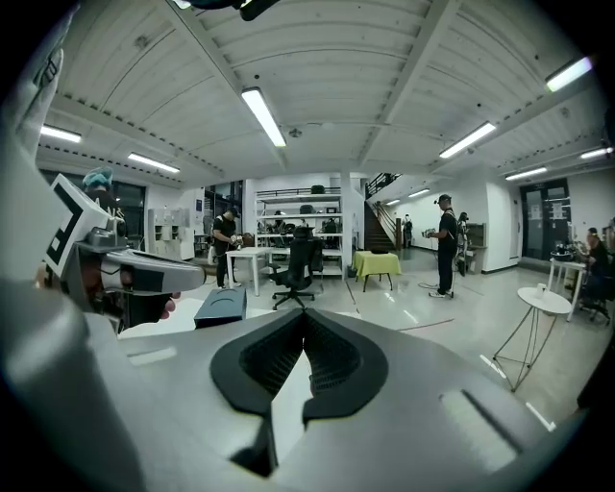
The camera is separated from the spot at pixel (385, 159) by 3.1 m.
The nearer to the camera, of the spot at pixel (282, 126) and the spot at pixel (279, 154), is the spot at pixel (282, 126).
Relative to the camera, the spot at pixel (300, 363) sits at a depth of 0.3 m.
